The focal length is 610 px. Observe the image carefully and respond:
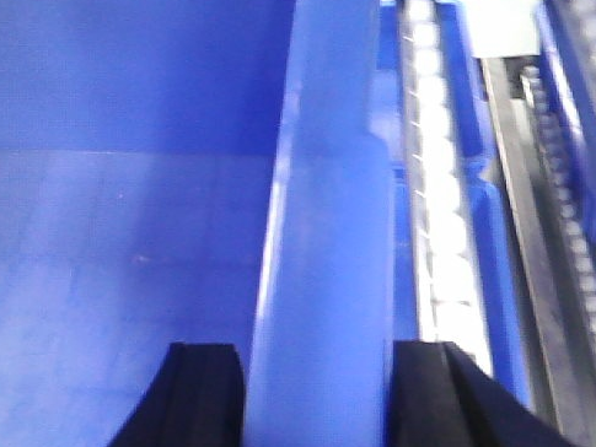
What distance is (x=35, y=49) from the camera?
0.254 meters

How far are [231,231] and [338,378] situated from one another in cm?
21.6

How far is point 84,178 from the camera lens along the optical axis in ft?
1.044

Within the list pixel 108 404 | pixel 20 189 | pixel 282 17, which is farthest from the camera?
pixel 20 189

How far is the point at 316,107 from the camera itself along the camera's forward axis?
124 millimetres

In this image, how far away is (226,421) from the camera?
90 mm

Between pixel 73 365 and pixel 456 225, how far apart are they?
284 millimetres

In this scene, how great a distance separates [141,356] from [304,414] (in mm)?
198

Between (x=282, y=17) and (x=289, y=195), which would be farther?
(x=282, y=17)

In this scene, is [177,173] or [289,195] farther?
[177,173]

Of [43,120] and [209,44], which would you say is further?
[43,120]

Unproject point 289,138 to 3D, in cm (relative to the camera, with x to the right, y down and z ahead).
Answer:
(-0.2, -1.7, 12.2)

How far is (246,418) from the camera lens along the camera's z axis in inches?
3.73

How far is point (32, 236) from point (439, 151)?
312 mm

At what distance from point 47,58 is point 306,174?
0.617 ft

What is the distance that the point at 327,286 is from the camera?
0.350ft

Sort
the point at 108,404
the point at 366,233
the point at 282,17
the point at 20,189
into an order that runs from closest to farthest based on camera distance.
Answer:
the point at 366,233, the point at 282,17, the point at 108,404, the point at 20,189

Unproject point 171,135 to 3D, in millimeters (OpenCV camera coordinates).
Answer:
(-63, -44, 304)

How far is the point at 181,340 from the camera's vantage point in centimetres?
28.4

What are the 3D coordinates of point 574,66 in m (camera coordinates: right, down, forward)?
(0.239, -0.136, 0.528)

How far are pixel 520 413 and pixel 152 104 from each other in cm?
23.2

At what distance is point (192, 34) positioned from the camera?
9.51 inches

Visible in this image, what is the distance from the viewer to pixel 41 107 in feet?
0.961
